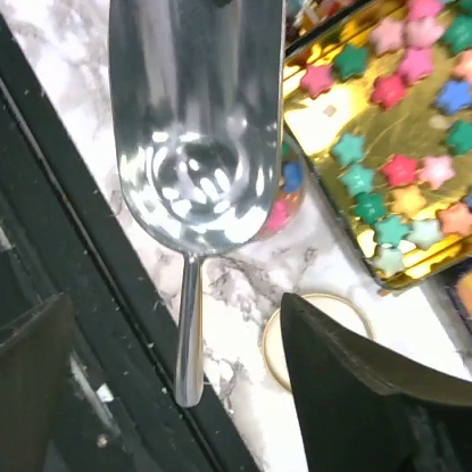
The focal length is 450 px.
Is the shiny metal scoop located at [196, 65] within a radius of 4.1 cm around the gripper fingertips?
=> no
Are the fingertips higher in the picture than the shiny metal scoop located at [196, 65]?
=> no
